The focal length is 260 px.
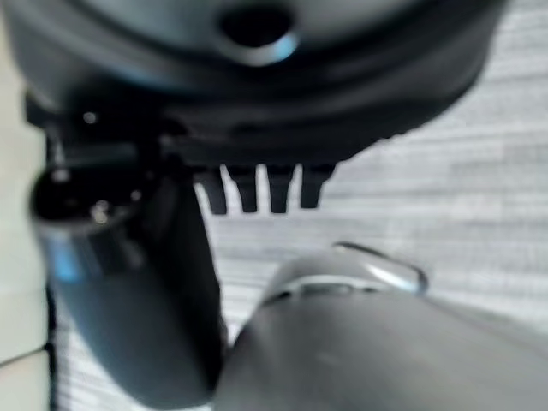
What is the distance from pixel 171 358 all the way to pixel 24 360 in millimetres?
1082

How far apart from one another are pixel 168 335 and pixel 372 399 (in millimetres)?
82

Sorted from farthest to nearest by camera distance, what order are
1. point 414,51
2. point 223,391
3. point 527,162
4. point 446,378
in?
point 527,162, point 446,378, point 223,391, point 414,51

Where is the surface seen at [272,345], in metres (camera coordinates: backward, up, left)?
(-0.096, -0.049, 0.000)

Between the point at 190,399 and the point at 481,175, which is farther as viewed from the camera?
the point at 481,175

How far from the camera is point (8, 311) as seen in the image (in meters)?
0.732

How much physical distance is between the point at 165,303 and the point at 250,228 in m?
0.604

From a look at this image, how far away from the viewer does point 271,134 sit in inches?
2.49

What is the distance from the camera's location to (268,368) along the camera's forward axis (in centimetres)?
9.1

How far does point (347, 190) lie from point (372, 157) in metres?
0.085

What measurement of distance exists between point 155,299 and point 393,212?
55.7cm

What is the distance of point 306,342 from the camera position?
98 millimetres

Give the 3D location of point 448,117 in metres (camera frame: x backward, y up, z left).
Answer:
(-0.505, 0.189, -0.341)

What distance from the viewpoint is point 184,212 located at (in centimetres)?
6.8

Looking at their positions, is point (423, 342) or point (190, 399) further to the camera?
point (423, 342)

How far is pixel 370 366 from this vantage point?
0.115 metres

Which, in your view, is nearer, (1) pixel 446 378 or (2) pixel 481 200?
(1) pixel 446 378

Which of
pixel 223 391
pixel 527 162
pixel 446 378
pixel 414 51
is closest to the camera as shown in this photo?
pixel 414 51

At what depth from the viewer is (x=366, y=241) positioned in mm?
565

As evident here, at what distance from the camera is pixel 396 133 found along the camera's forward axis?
7.1 cm

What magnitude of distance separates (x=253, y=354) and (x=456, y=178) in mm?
562

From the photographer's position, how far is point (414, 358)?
0.135 metres

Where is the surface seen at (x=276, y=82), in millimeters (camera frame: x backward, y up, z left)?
(-51, 26, -1)
